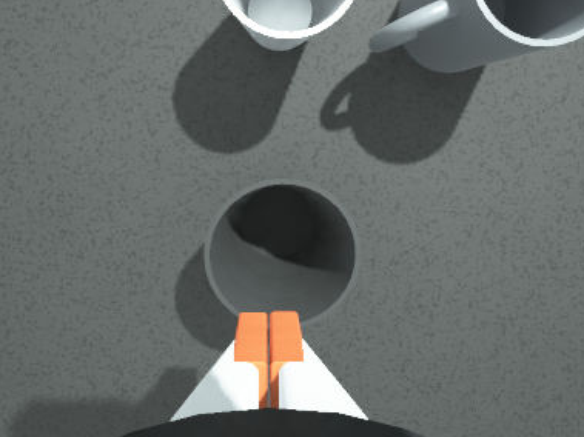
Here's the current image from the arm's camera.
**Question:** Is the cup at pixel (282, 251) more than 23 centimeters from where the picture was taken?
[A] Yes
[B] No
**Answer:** [A] Yes

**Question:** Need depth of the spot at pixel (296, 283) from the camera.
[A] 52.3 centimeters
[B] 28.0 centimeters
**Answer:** [B] 28.0 centimeters

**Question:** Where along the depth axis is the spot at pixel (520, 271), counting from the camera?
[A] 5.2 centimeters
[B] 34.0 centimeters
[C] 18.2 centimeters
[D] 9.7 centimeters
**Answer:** [B] 34.0 centimeters

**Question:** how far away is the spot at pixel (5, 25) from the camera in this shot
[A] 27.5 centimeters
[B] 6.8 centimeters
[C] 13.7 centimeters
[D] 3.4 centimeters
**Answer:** [A] 27.5 centimeters

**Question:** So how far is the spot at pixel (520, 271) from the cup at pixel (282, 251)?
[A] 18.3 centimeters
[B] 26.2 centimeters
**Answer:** [A] 18.3 centimeters

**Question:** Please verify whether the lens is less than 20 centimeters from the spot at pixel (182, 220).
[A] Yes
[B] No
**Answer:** [B] No

